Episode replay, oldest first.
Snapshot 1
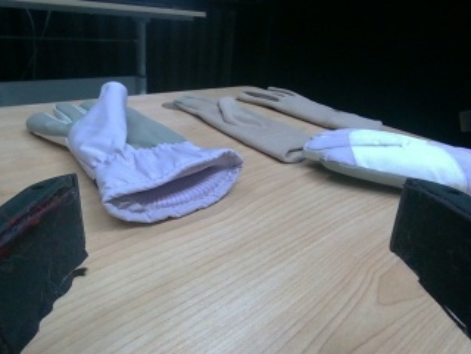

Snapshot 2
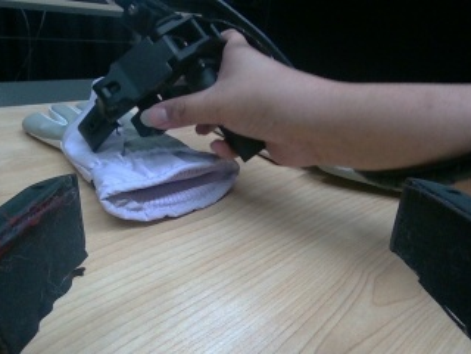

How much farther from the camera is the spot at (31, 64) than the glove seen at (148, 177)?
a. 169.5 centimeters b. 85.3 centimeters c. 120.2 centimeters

c

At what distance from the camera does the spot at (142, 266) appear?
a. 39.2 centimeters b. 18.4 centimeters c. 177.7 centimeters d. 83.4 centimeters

b

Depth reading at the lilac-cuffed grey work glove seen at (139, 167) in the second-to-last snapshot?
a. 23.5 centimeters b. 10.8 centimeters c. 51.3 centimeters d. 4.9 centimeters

a

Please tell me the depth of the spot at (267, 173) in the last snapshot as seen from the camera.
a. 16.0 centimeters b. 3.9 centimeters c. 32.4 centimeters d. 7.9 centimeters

c

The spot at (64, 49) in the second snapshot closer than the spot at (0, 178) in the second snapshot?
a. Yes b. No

b

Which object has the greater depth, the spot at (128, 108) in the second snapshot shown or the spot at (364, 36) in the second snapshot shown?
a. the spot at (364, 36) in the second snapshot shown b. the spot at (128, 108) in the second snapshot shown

a

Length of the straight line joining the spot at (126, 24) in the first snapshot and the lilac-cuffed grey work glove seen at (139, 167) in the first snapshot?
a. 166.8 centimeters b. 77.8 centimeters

a

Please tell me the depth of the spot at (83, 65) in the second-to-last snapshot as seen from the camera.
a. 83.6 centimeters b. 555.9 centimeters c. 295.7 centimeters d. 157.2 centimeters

d

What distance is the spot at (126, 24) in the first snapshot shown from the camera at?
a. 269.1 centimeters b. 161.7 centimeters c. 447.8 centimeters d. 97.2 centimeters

b

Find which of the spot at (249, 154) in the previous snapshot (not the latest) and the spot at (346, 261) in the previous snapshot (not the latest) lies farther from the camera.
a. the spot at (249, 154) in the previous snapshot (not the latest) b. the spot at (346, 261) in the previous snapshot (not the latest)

a

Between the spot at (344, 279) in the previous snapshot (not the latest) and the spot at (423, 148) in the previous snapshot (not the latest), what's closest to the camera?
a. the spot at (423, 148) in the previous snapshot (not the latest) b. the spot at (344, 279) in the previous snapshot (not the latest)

b

